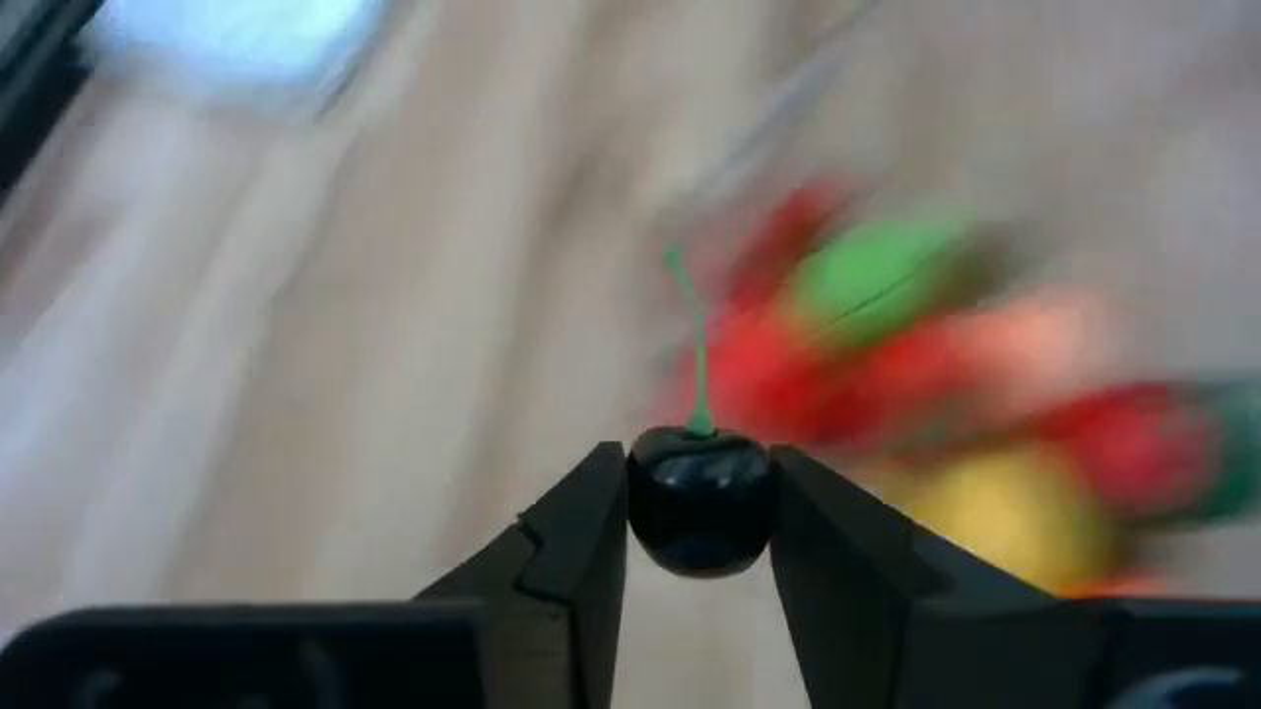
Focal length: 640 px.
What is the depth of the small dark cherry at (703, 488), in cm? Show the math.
True size ~ 2.2 cm
Edges: (703, 434), (703, 578)
Size in pixels = 578 - 434 = 144 px
Depth = focal length * true size / size in pixels = 640 * 2.2 / 144 = 9.8 cm
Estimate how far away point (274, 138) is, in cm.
28.7
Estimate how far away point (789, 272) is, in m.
0.261
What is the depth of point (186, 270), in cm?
26.4
